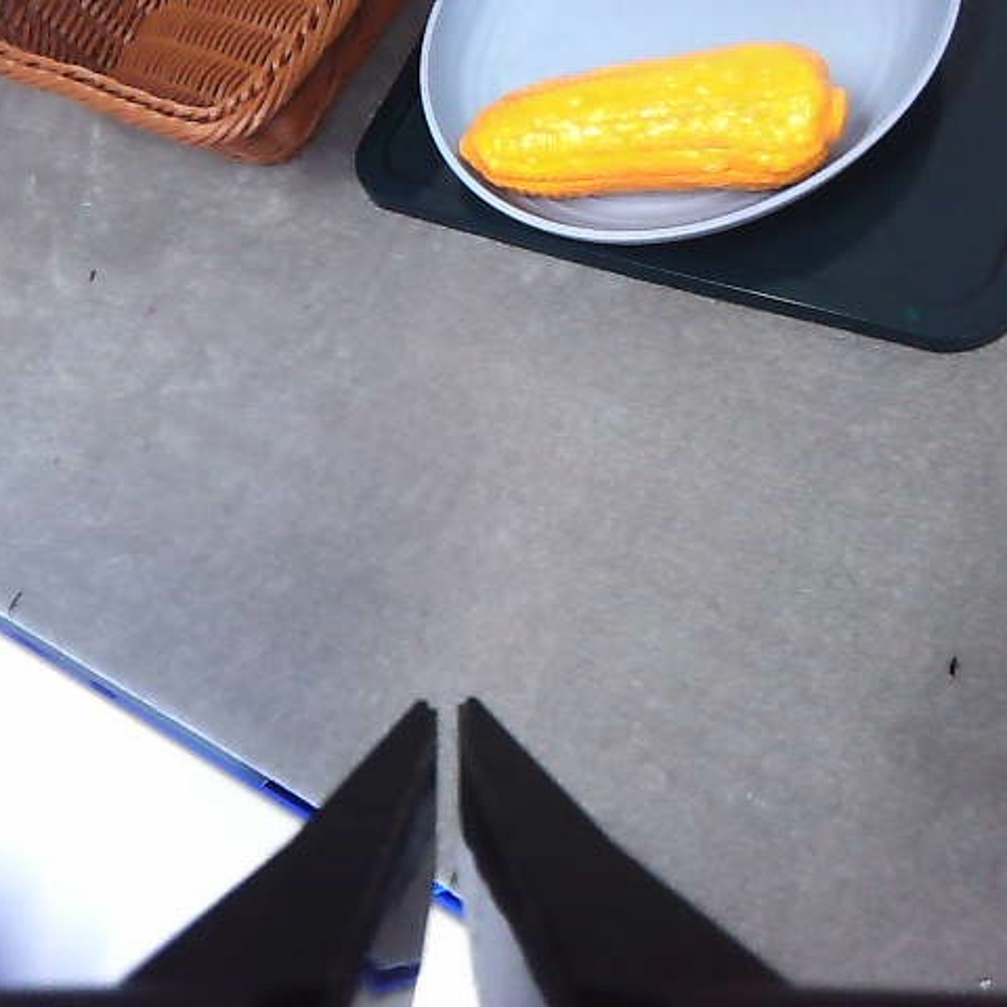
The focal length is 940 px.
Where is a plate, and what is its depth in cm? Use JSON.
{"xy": [468, 108], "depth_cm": 38.6}
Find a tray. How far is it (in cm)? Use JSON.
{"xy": [951, 252], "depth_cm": 31.8}
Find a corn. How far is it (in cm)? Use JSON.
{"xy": [657, 118], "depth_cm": 32.4}
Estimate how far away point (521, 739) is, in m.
0.310
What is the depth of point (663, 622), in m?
0.309
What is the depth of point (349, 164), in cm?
42.0
